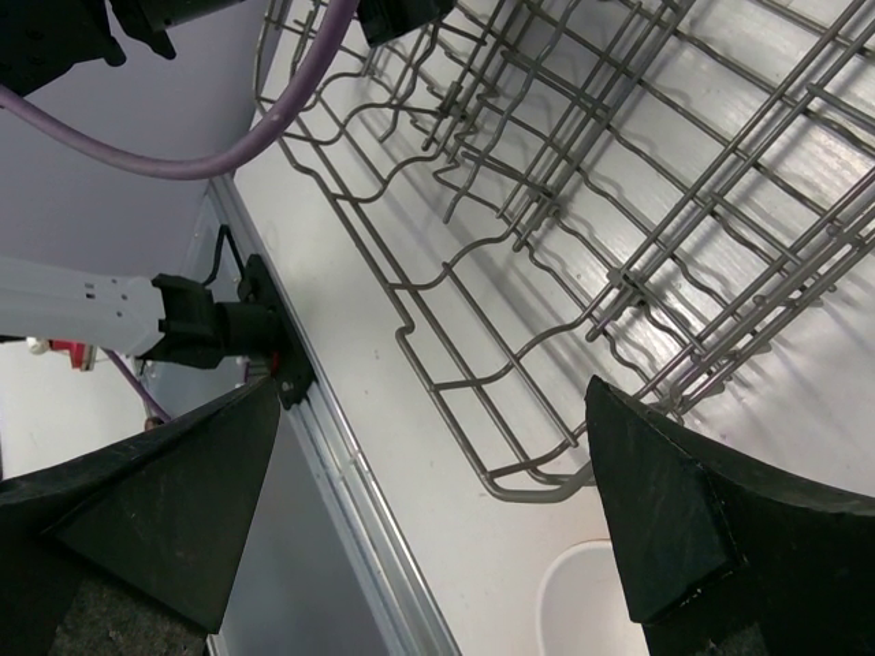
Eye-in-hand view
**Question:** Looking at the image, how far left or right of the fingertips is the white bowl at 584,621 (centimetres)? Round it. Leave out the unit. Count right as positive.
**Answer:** 8

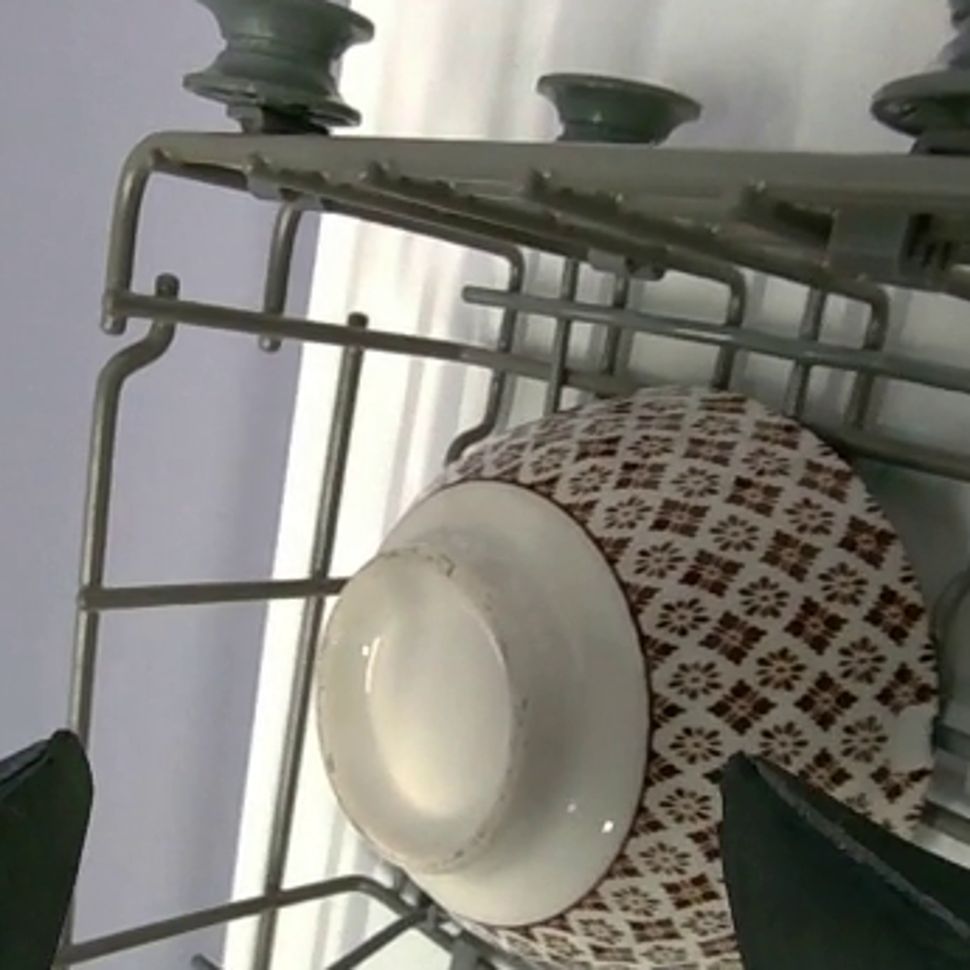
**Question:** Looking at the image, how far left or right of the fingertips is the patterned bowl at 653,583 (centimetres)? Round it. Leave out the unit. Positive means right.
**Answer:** 4

